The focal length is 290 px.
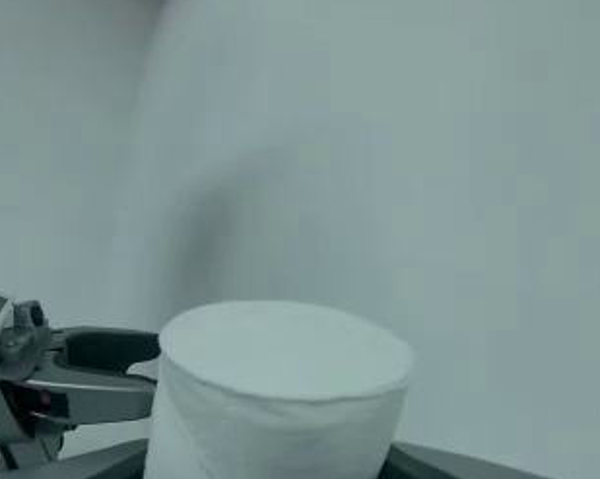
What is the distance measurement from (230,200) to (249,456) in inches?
9.49

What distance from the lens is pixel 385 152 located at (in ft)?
0.521

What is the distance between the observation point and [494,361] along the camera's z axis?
10.0cm

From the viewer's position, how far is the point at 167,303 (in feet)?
1.199

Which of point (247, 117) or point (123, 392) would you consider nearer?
point (123, 392)

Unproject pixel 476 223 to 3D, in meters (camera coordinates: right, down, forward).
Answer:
(0.075, -0.009, 0.118)

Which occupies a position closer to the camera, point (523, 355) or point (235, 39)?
point (523, 355)

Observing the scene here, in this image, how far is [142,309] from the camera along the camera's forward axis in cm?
45.8

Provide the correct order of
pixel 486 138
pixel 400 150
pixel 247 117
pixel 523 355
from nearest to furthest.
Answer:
pixel 523 355 → pixel 486 138 → pixel 400 150 → pixel 247 117

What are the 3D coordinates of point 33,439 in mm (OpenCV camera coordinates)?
(-231, 165, 155)

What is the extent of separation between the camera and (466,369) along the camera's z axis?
0.107m

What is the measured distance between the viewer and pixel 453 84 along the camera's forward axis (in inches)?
5.33

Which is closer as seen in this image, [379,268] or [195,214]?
[379,268]

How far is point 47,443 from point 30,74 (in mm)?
1148

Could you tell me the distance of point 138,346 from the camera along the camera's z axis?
0.310 metres

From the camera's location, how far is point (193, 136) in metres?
0.385

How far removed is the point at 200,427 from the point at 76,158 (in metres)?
1.091

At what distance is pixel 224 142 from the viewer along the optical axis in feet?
1.007

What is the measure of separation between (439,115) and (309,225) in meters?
0.098

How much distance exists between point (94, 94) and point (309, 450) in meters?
1.213

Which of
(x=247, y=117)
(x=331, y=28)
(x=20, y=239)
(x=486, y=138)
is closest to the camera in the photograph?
(x=486, y=138)

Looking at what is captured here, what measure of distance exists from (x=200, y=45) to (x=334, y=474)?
22.54 inches

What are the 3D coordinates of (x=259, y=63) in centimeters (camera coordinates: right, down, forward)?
(-3.7, -18.0, 28.2)
